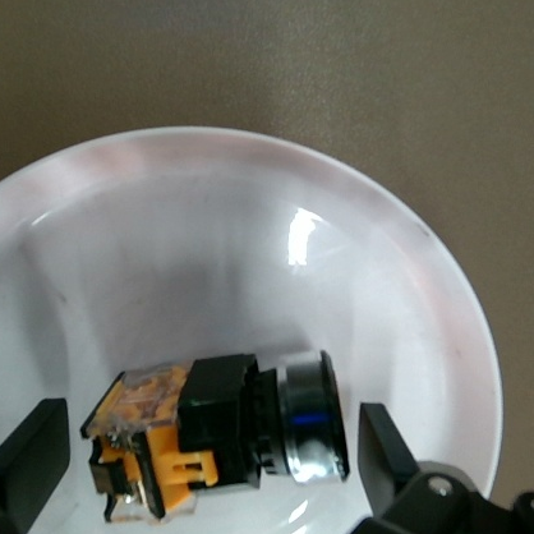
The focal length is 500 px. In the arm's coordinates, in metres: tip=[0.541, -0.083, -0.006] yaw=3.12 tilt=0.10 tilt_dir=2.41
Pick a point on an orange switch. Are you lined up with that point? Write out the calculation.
Orange switch: at (210, 431)
Where the gripper would land: (218, 414)
Offset right in the picture ≈ -0.002 m
Offset up in the picture ≈ 0.018 m, after correcting for the viewing angle (in raw pixels, the point is below the landing spot)
Picture right, in the arm's axes = (cos(yaw), sin(yaw)) = (cos(3.12), sin(3.12)) = (-1.000, 0.022)
Picture up, in the arm's axes = (-sin(yaw), cos(yaw)) = (-0.022, -1.000)
Move = offset right * picture right + offset up * picture up = -0.002 * (-1.000, 0.022) + 0.018 * (-0.022, -1.000) = (0.002, -0.018) m
Goal = tip + move = (0.541, -0.083) + (0.002, -0.018) = (0.543, -0.101) m
Distance to move = sqrt(0.002^2 + (-0.018)^2) = 0.018 m
Lined up (within 0.02 m)? 0.018 < 0.02, so yes
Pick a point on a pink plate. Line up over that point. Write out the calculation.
Pink plate: at (160, 182)
Where the gripper would land: (218, 414)
Offset right in the picture ≈ -0.016 m
Offset up in the picture ≈ 0.078 m
Picture right, in the arm's axes = (cos(yaw), sin(yaw)) = (cos(3.12), sin(3.12)) = (-1.000, 0.022)
Picture up, in the arm's axes = (-sin(yaw), cos(yaw)) = (-0.022, -1.000)
Move = offset right * picture right + offset up * picture up = -0.016 * (-1.000, 0.022) + 0.078 * (-0.022, -1.000) = (0.014, -0.078) m
Goal = tip + move = (0.541, -0.083) + (0.014, -0.078) = (0.555, -0.161) m
Distance to move = sqrt(0.014^2 + (-0.078)^2) = 0.079 m
Lined up before moving (within 0.02 m)? 0.079 >= 0.02, so no
